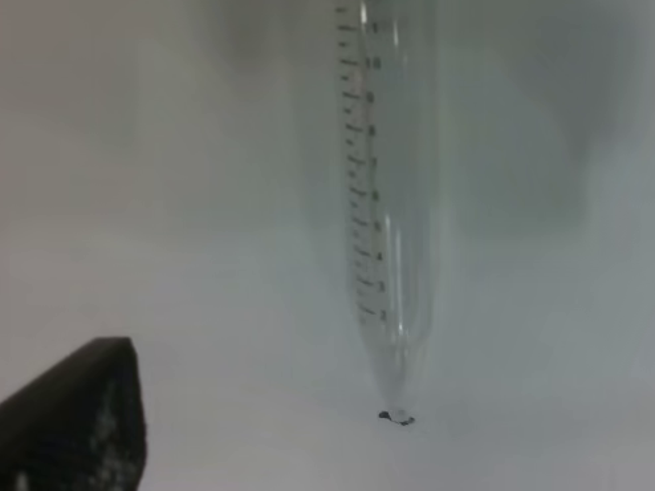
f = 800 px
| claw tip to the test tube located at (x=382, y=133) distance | 67 millimeters |
